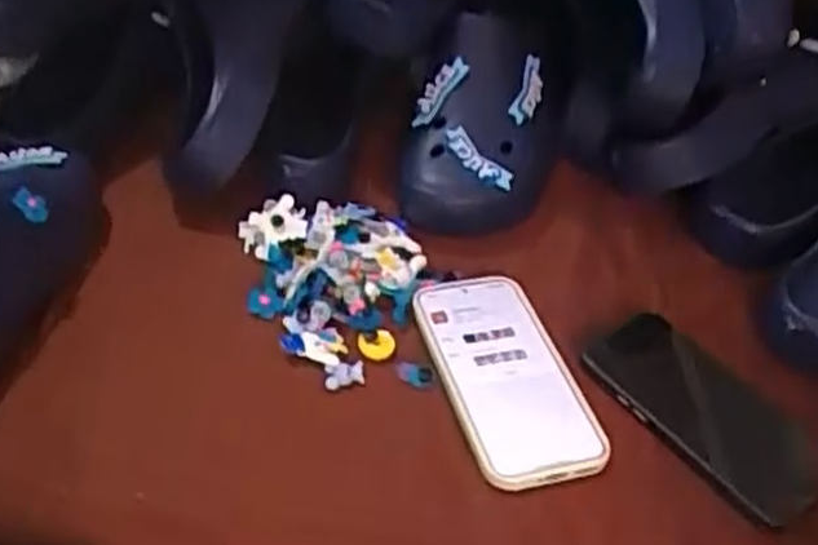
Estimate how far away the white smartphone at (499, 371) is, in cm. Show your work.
Opposite edges: (465, 279), (556, 484)
Real size across the view ≈ 14.7 cm
Apparent size = √((556 - 465)² + (484 - 279)²) = 224 px
Focal length ≈ 920 px
Depth = focal length · real size / apparent size = 920 · 14.7 / 224 = 60.4 cm
